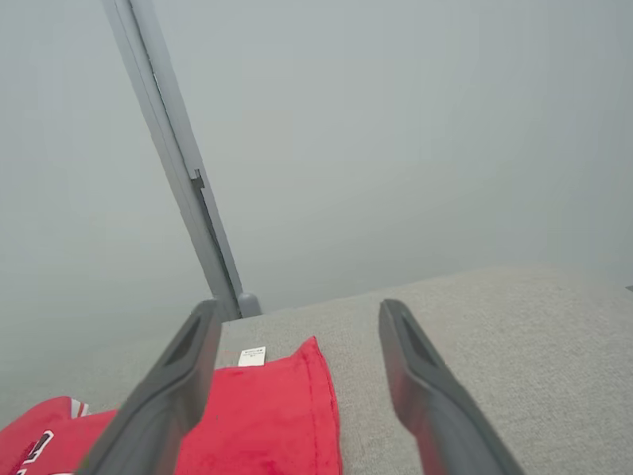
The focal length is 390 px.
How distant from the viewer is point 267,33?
631 millimetres

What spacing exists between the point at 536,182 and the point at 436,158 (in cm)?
20.1

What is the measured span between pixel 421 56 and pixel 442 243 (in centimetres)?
33.4

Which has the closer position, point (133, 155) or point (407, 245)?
point (133, 155)

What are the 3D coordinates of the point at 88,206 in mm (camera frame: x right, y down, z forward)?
(-414, -57, 696)

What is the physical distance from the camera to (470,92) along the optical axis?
2.262ft

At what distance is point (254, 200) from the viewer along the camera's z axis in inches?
28.48

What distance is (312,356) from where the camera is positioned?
0.35m

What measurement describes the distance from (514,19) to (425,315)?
52.3 cm

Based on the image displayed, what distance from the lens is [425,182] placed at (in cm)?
74.1

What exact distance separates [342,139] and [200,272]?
0.37 metres

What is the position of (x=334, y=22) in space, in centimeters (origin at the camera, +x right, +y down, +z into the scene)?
(2.7, -32.7, 63.4)

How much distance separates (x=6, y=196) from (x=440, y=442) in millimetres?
841

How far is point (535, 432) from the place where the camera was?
260 millimetres

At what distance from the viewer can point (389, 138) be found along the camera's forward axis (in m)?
0.71

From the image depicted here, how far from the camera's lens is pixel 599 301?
39.4 cm

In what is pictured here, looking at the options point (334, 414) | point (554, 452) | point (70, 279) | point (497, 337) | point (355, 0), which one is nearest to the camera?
point (554, 452)

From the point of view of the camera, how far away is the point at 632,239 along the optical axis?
32.41 inches

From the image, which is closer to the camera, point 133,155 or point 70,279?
point 133,155

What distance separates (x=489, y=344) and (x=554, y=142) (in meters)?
0.54

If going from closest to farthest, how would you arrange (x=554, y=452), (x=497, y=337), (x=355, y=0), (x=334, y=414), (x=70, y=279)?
1. (x=554, y=452)
2. (x=334, y=414)
3. (x=497, y=337)
4. (x=355, y=0)
5. (x=70, y=279)

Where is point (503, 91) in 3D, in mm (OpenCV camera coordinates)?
(311, -241, 693)

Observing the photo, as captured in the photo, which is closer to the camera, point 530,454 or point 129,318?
point 530,454
